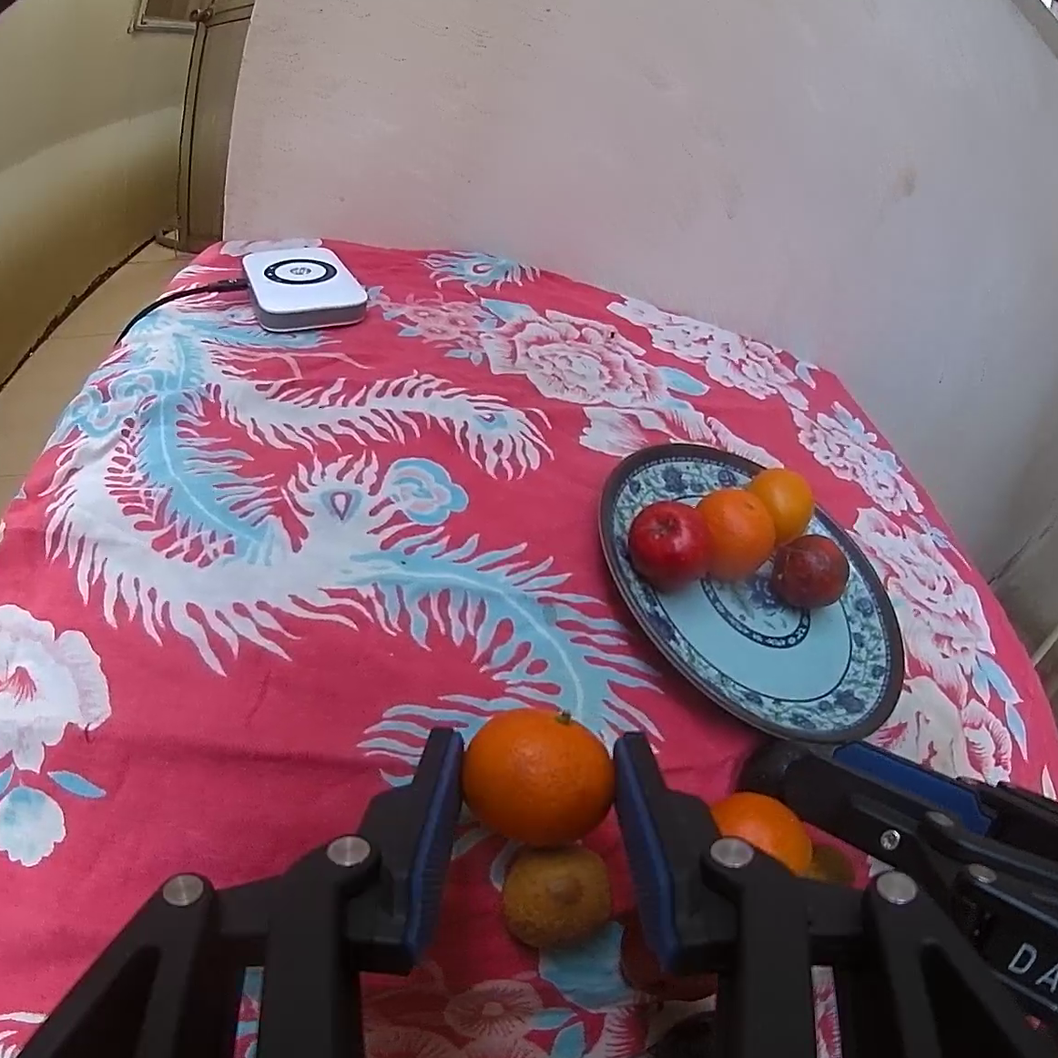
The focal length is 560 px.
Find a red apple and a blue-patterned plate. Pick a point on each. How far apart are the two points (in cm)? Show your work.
Red apple: at (670, 544), depth ≈ 18.0 cm
Blue-patterned plate: at (796, 672), depth ≈ 19.4 cm
Offset across the image ≈ 7.1 cm
Depth offset = 19.4 - 18.0 = 1.4 cm
Distance = √(offset across the image² + depth offset²) = √(7.1² + 1.4²) = 7.2 cm
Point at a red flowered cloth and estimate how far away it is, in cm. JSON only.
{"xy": [265, 557], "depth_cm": 16.1}
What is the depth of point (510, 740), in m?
0.111
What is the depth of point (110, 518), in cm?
14.8
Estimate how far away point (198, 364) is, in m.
0.208
